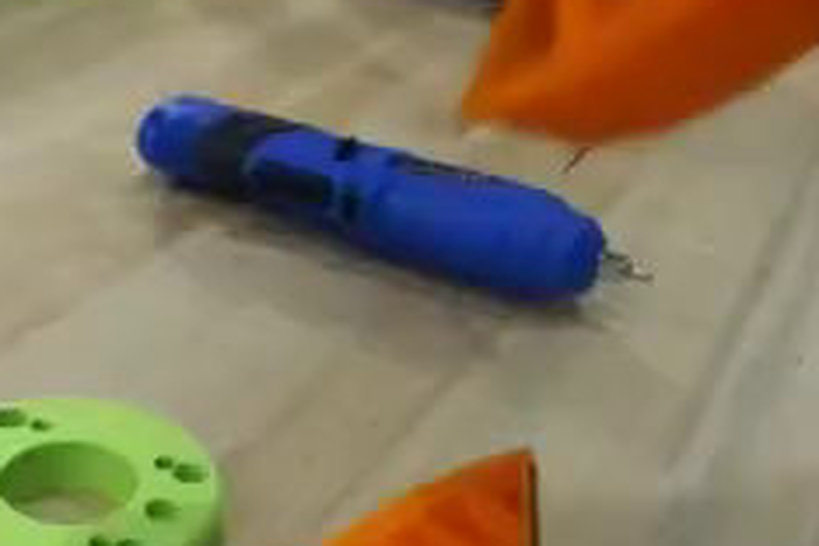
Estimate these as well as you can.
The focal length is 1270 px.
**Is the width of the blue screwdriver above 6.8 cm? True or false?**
false

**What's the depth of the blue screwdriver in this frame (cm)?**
Looks like 53.2 cm.

